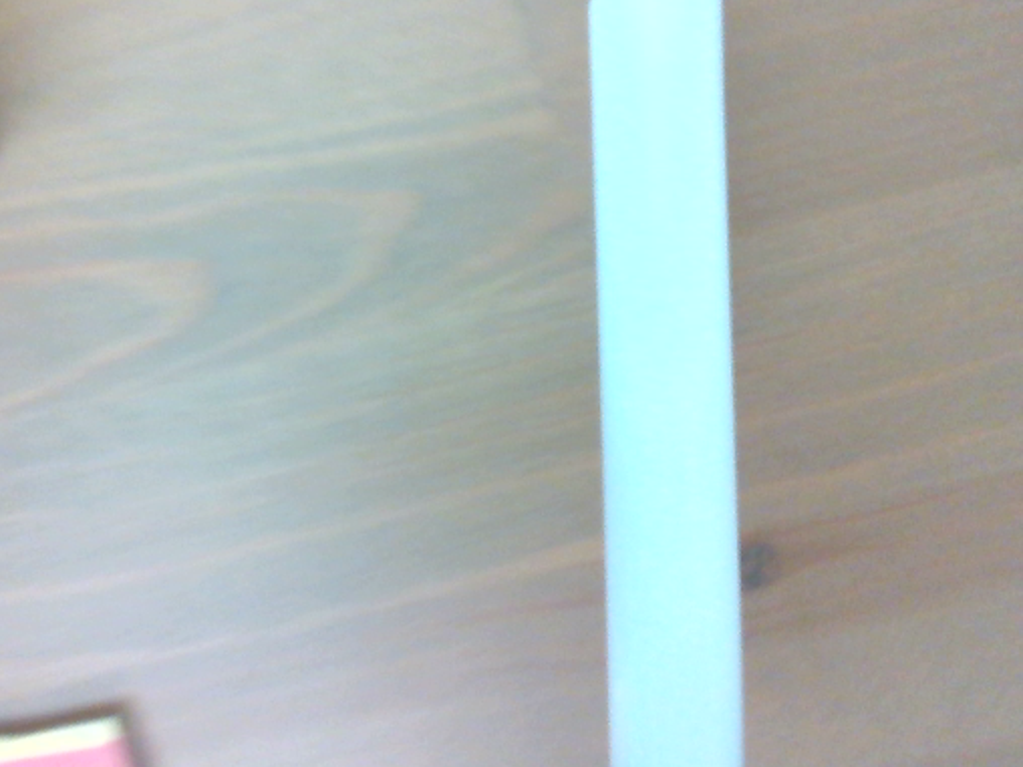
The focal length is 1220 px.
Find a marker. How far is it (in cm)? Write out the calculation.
Position in the image: (671, 538)
Edge pixels: (601, 370), (731, 366)
Apparent span = √((731 − 601)² + (370 − 366)²) = 130 px
Real span ≈ 1.6 cm
Distance = focal length × real span ÷ apparent span = 1220 × 1.6 ÷ 130 = 15.0 cm
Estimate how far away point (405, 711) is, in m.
0.204
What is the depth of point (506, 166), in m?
0.192
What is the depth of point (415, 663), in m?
0.203
